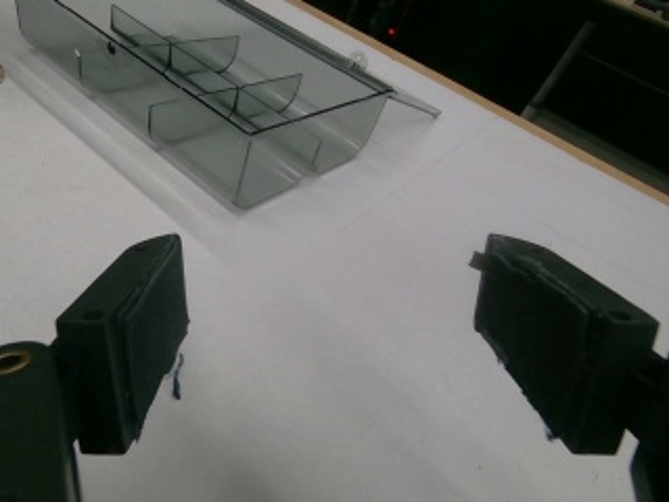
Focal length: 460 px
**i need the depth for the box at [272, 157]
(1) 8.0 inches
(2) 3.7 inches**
(1) 8.0 inches

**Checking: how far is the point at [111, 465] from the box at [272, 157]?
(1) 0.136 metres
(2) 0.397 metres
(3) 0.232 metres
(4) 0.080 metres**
(1) 0.136 metres

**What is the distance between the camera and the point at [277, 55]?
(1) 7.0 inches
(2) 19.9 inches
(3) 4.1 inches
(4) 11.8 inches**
(4) 11.8 inches

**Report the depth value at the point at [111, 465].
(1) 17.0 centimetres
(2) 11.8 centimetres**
(2) 11.8 centimetres

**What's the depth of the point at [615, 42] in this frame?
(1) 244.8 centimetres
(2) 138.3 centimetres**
(2) 138.3 centimetres

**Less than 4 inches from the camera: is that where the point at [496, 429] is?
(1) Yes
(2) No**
(2) No

